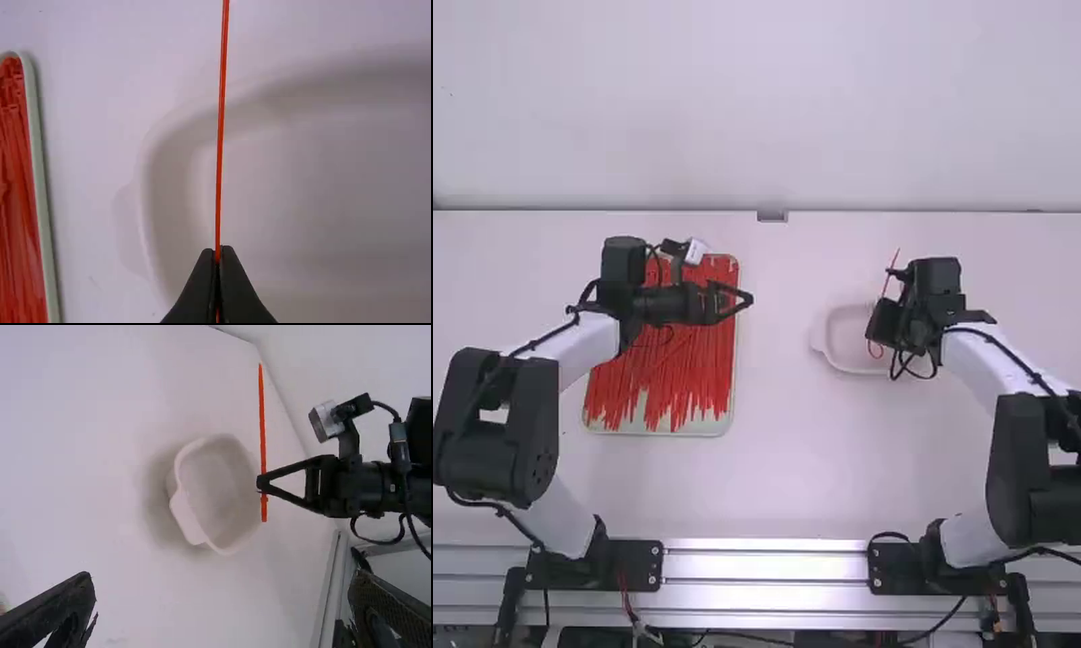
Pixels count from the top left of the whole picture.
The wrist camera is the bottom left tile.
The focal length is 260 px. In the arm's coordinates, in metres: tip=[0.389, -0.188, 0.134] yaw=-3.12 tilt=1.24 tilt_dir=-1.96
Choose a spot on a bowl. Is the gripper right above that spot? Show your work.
Bowl: at (216, 493)
Spot straight below the gripper: (47, 623)
Offset right in the picture: about 0.174 m
Offset up in the picture: about 0.193 m
Picture right, in the arm's axes = (cos(yaw), sin(yaw)) = (cos(-3.12), sin(-3.12)) = (-1.000, -0.022)
Picture up, in the arm's axes = (-sin(yaw), cos(yaw)) = (0.022, -1.000)
Move = offset right * picture right + offset up * picture up = 0.174 * (-1.000, -0.022) + 0.193 * (0.022, -1.000) = (-0.170, -0.197) m
New position = tip + move = (0.389, -0.188) + (-0.170, -0.197) = (0.219, -0.385) m
Length of the move = sqrt((-0.170)^2 + (-0.197)^2) = 0.260 m
Lined up (within 0.02 m)? 0.260 >= 0.02, so no
